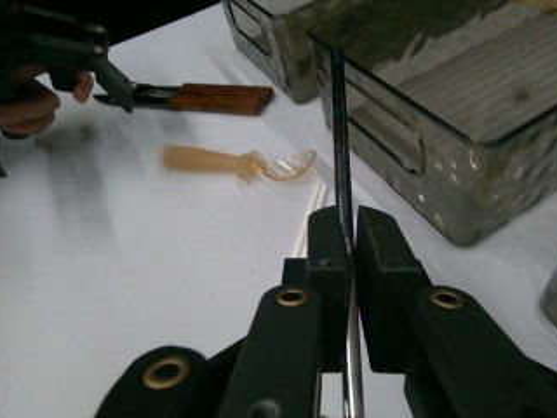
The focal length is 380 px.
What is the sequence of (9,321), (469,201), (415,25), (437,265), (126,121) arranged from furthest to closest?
1. (126,121)
2. (415,25)
3. (9,321)
4. (437,265)
5. (469,201)

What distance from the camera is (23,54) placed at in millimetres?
283

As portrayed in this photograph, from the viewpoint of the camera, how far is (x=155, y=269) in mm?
246

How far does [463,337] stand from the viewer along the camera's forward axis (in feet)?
0.186

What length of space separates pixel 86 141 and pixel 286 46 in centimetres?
21.0

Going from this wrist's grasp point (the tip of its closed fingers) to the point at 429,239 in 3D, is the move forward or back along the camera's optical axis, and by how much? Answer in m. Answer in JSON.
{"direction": "forward", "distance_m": 0.098}

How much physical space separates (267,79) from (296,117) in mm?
72

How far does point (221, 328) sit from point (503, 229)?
16.5cm

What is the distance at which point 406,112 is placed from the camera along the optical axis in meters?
0.177

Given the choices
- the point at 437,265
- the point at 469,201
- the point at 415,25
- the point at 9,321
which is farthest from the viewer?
the point at 415,25

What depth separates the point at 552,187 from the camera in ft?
0.651

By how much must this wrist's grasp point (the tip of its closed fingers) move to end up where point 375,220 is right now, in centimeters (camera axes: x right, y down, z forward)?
(0.6, -0.4, -2.0)

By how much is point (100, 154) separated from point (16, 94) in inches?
2.90

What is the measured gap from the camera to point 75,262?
26.8 cm

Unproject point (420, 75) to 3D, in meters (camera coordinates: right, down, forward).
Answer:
(0.119, -0.112, 0.308)

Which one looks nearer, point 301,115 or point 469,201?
point 469,201

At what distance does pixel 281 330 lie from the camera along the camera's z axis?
60 millimetres

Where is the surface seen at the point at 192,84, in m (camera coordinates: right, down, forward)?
(-0.081, -0.119, 0.369)

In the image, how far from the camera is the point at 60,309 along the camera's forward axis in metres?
0.244

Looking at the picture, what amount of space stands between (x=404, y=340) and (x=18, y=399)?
22.6 centimetres

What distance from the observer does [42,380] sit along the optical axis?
8.47 inches

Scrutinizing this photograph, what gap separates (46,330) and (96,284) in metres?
0.036

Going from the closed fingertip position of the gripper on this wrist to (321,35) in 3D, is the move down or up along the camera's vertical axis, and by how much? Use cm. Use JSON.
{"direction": "up", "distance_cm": 12.1}

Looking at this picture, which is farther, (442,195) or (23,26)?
(23,26)

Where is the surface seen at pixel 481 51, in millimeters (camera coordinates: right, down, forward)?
(174, -136, 310)

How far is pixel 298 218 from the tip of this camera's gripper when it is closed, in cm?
13.2

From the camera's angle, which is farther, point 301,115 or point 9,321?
point 301,115
